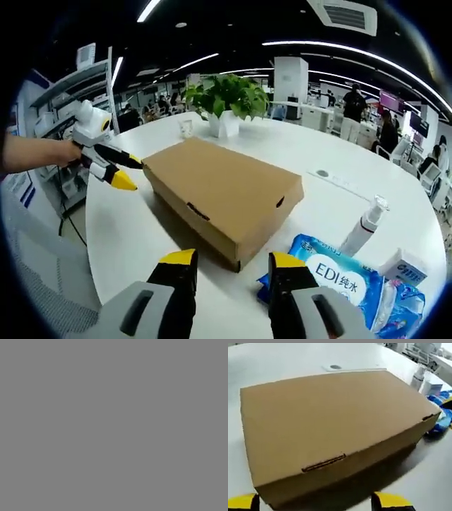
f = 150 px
Given the point at [395, 473] and the closed shoe box at pixel [333, 433], the farther one from the lens is the point at [395, 473].
The real-world distance between the closed shoe box at pixel [333, 433] and the point at [367, 400] is approximately 7.9 cm.
From the look of it, the point at [268, 483] is 10.1 cm from the camera.
Given the point at [367, 400] and the point at [437, 394], the farther one from the lens is the point at [437, 394].
